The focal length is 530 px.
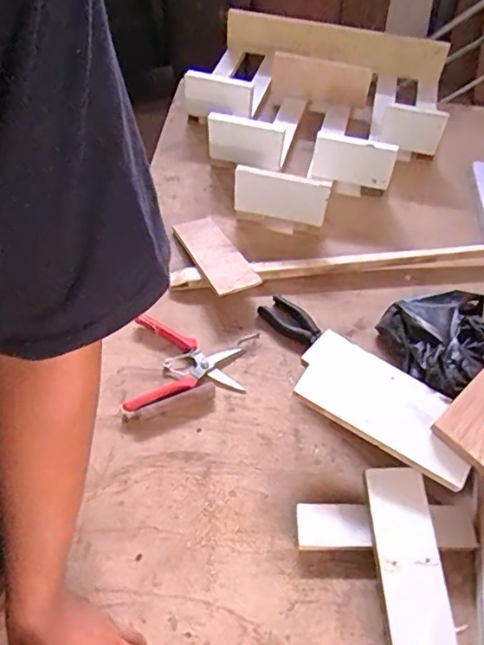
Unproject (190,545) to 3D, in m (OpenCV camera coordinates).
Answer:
(-0.057, 0.248, 0.586)

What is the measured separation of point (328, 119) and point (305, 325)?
53.2cm

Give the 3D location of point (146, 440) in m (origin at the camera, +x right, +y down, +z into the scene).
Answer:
(-0.119, 0.147, 0.665)

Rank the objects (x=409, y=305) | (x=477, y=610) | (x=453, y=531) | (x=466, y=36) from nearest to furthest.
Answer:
(x=477, y=610) < (x=453, y=531) < (x=409, y=305) < (x=466, y=36)

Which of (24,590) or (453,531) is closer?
(24,590)

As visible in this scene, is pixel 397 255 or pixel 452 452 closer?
pixel 452 452

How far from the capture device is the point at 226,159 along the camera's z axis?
94.5cm

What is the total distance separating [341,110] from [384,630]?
35.91 inches

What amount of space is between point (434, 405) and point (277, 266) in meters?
0.32

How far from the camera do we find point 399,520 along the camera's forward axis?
57.9 cm

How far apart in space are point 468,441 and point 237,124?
63.9 centimetres

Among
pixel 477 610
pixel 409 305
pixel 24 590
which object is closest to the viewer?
pixel 24 590

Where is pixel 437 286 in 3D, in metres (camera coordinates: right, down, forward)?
(0.301, -0.056, 0.820)

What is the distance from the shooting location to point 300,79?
1078mm

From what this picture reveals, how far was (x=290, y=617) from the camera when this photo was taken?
0.55 meters

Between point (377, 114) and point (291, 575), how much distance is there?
32.93 inches

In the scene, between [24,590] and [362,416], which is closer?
[24,590]

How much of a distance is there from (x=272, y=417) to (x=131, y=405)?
181mm

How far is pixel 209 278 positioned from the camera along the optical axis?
0.79 m

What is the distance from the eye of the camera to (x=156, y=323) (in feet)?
2.49

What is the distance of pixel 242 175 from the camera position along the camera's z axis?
84.3 cm

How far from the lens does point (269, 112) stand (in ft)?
3.59

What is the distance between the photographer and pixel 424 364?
680mm
